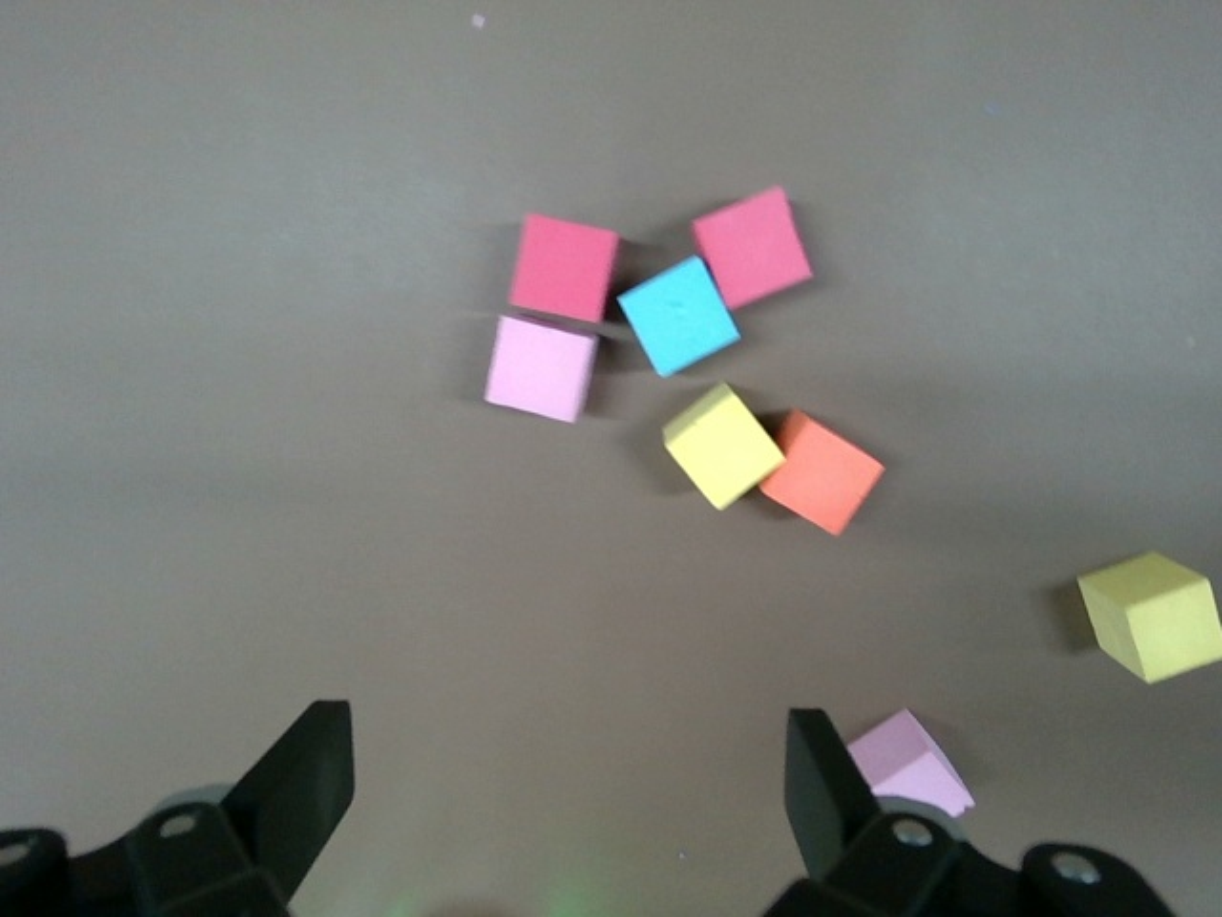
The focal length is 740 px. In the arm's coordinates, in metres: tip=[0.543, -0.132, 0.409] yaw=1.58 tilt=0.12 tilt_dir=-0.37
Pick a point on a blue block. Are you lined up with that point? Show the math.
Blue block: pixel (676, 318)
Spot straight below the gripper: (626, 442)
Error right in the picture ~ 0.037 m
Error up in the picture ~ 0.093 m
Picture right, in the arm's axes = (cos(yaw), sin(yaw)) = (cos(1.58), sin(1.58)) = (-0.009, 1.000)
Picture up, in the arm's axes = (-sin(yaw), cos(yaw)) = (-1.000, -0.009)
Move = error right * picture right + error up * picture up = 0.037 * (-0.009, 1.000) + 0.093 * (-1.000, -0.009) = (-0.093, 0.036) m
Target = tip + move = (0.543, -0.132) + (-0.093, 0.036) = (0.450, -0.096) m
Distance to move = sqrt((-0.093)**2 + 0.036**2) = 0.100 m
Lined up (within 0.02 m)? 0.100 >= 0.02, so no
